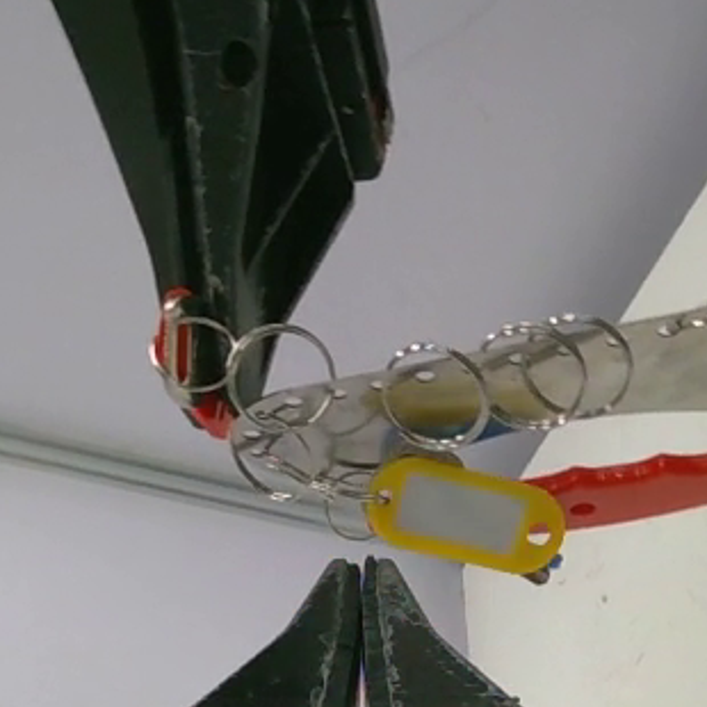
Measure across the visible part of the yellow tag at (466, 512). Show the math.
True span ~ 2.1 cm
Endpoints: (455, 560), (476, 474)
Apparent span = sqrt((476 - 455)**2 + (560 - 474)**2) = 89 px
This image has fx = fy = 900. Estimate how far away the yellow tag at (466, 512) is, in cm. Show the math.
Depth = focal length * true span / apparent span = 900 * 2.1 / 89 = 21.2 cm
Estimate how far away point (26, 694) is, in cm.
80.7
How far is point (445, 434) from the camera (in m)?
0.192
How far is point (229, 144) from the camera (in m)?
0.192
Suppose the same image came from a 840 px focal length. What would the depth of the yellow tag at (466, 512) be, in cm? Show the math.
Depth = focal length * true span / apparent span = 840 * 2.1 / 89 = 19.8 cm
